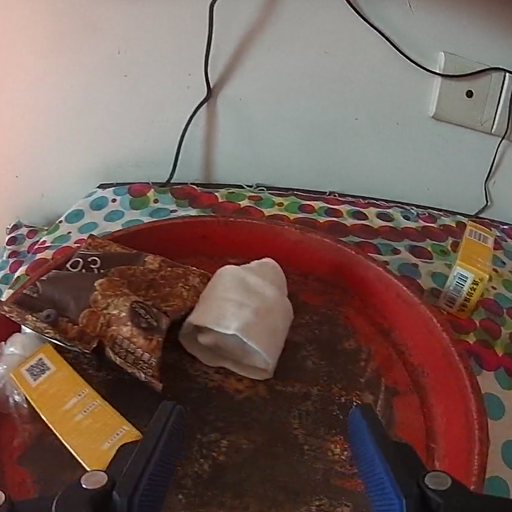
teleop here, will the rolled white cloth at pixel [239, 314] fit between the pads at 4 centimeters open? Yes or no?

No

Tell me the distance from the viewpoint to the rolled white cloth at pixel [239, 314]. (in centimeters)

The rolled white cloth at pixel [239, 314] sits about 21 centimeters away.

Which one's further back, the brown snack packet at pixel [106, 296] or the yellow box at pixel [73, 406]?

The brown snack packet sits farther back.

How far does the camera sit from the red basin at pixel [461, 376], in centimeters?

It's 20 centimeters away.

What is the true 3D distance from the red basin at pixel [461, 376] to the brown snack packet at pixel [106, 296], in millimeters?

Best guess: 215 millimeters.

